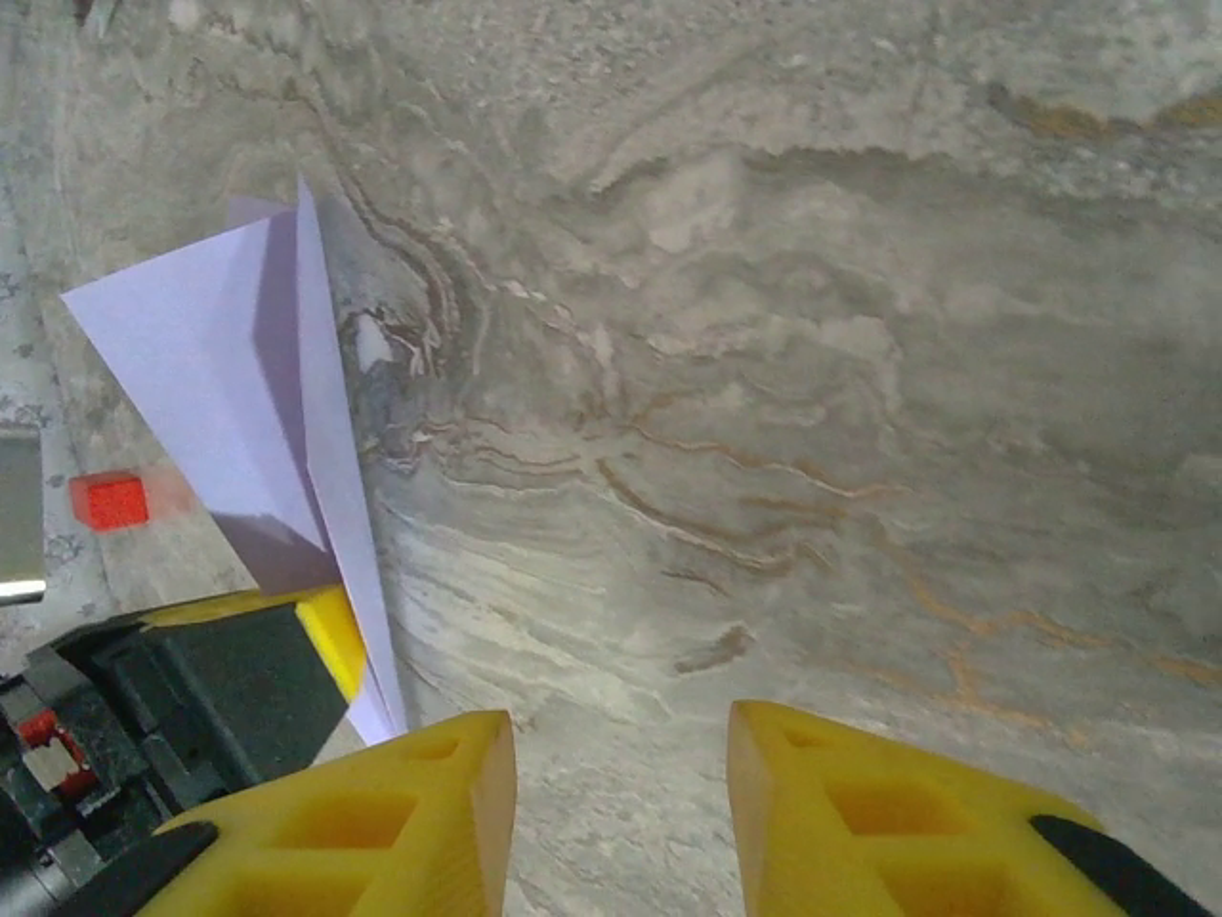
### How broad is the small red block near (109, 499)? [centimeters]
5.0 centimeters, roughly.

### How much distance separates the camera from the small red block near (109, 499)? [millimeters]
Somewhere near 468 millimeters.

